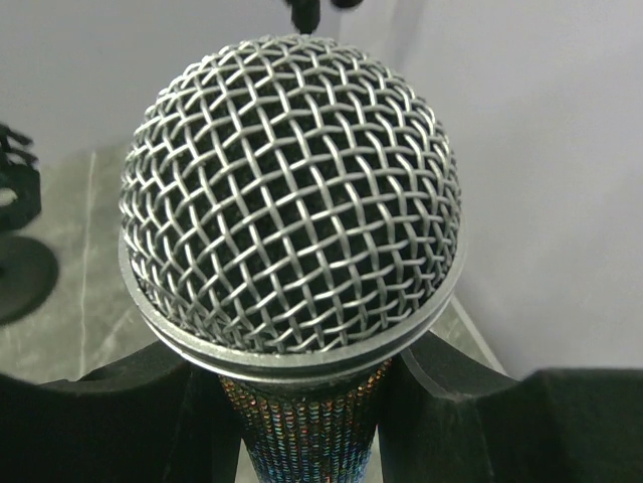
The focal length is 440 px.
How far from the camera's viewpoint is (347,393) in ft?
0.284

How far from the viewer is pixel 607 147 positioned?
0.314 m

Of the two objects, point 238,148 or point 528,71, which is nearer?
point 238,148

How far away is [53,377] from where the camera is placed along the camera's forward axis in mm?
448

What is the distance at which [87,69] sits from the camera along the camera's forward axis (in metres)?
0.506

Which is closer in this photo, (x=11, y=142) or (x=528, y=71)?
(x=528, y=71)

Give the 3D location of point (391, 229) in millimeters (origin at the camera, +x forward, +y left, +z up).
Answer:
(69, -11, 2)

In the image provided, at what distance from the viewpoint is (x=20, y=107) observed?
506 millimetres

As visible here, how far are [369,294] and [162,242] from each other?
0.112 ft

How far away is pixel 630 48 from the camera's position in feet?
0.906

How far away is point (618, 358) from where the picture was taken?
14.67 inches

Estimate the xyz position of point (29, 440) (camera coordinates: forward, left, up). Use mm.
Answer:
(39, 26, -18)

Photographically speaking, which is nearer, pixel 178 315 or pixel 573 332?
pixel 178 315

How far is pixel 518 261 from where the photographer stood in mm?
445

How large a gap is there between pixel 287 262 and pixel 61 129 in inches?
23.63

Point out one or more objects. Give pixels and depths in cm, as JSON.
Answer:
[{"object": "glittery microphone", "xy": [289, 190], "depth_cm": 6.7}]

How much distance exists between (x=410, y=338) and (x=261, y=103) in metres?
0.047

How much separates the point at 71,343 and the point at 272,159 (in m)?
0.491
